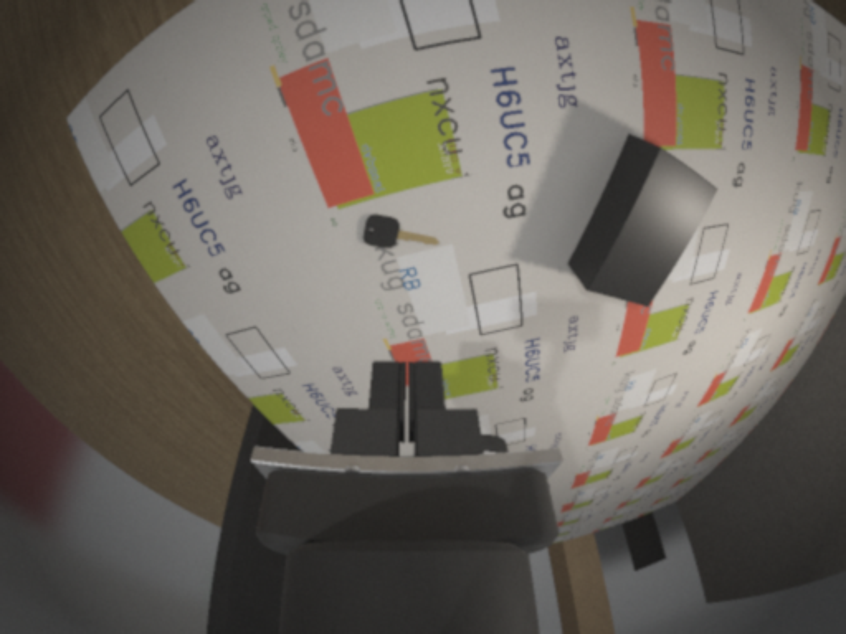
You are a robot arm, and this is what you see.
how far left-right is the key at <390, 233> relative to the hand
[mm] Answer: Left: 11 mm
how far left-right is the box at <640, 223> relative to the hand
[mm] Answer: Right: 149 mm
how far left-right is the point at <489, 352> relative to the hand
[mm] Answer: Right: 72 mm
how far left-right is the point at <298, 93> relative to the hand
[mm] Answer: Left: 62 mm
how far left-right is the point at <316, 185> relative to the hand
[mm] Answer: Left: 58 mm
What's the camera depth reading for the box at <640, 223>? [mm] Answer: Approximately 179 mm
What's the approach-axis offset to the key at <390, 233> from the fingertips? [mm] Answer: Approximately 112 mm
